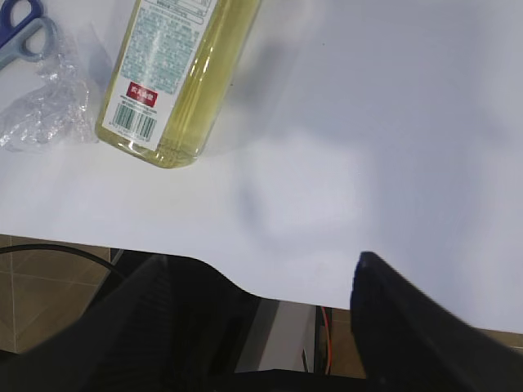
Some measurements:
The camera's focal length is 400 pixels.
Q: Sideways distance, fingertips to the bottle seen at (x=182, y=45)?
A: 4.1 cm to the left
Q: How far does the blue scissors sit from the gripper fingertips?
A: 29.6 cm
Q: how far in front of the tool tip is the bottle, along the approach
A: 13.9 cm
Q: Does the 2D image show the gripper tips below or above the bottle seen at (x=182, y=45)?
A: Below
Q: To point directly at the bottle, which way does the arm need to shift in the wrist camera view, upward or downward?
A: Up
